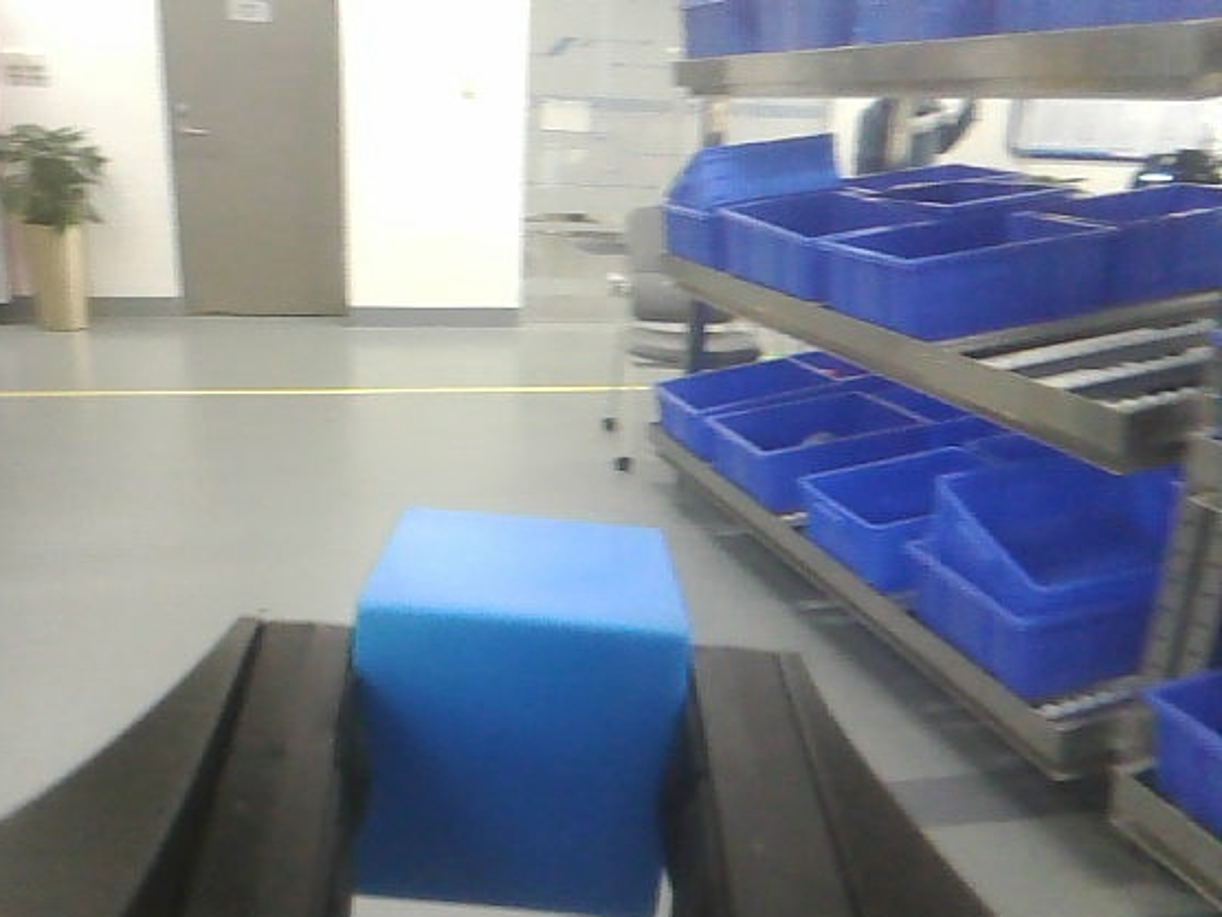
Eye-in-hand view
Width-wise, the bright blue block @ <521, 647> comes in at 1 inch.
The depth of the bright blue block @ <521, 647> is 4 inches.
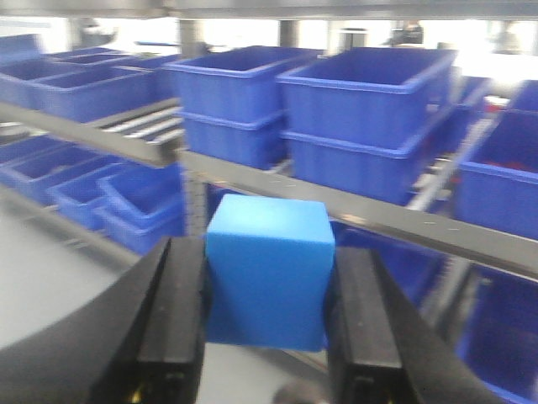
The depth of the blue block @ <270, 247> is 4 inches.
